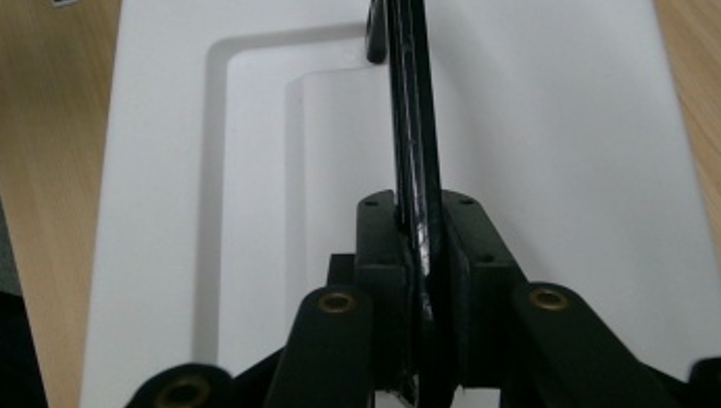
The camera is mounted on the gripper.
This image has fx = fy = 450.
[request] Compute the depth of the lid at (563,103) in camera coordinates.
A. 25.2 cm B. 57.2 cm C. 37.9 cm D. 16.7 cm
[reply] D
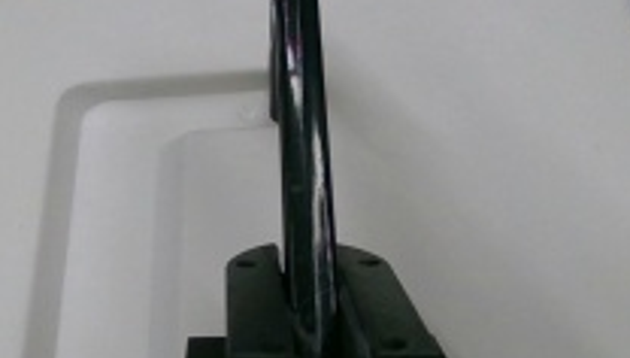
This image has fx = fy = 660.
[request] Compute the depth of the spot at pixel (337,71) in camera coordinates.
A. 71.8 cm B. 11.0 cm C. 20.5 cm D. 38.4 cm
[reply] C
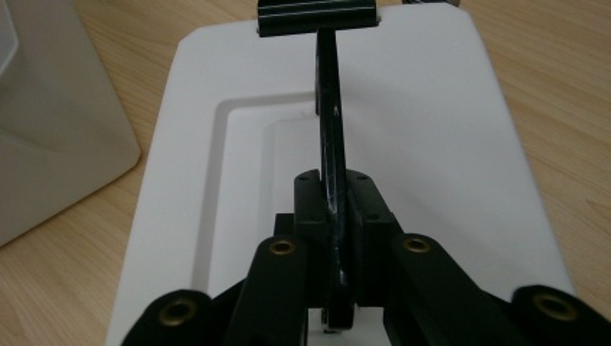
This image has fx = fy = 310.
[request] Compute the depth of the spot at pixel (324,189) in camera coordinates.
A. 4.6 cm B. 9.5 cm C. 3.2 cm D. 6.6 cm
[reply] B
